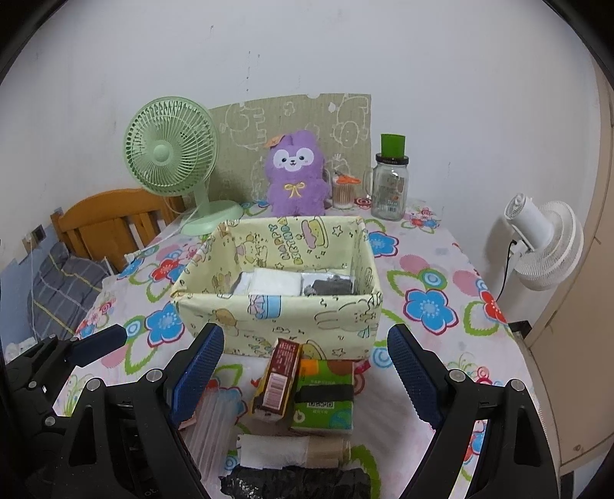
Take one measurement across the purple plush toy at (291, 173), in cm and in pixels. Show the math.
True size ≈ 12.5 cm
Edges: (266, 175), (322, 171)
Size in pixels = √((322 − 266)² + (175 − 171)²) = 56 px
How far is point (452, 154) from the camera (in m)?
0.50
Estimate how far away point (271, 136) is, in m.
0.54
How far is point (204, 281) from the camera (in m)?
0.25
